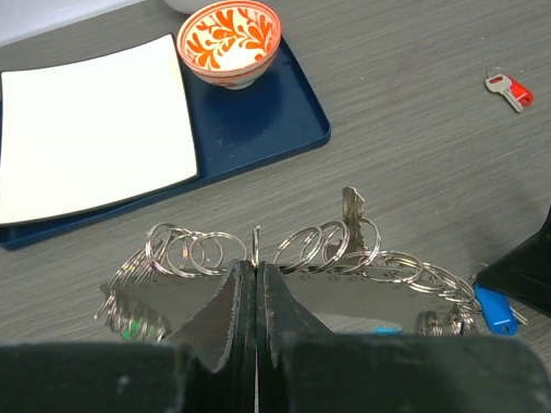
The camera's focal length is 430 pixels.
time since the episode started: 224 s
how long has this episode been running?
224 seconds
Can you tell me whether the red patterned bowl at 229,40 or the blue key at 497,310 is closer to the camera?
The blue key
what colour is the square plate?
the square plate is white.
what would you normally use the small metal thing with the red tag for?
it's a key, so it's normally used for opening a lock.
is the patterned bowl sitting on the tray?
yes, the patterned bowl is on the tray.
